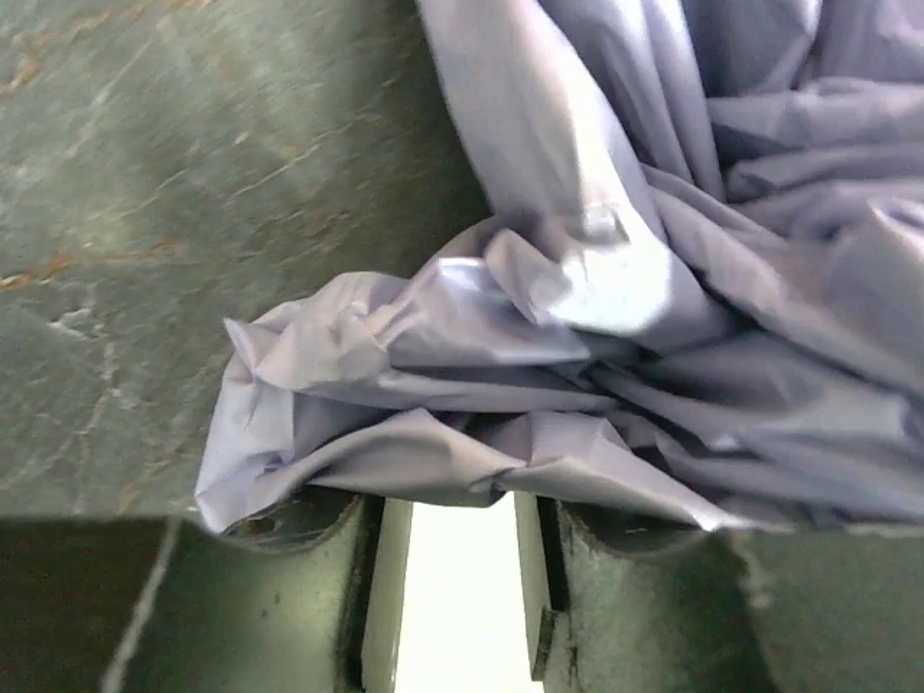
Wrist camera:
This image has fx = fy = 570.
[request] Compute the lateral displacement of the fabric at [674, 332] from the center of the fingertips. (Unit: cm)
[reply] right 4.0
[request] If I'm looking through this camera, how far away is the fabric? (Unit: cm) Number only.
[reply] 10.5
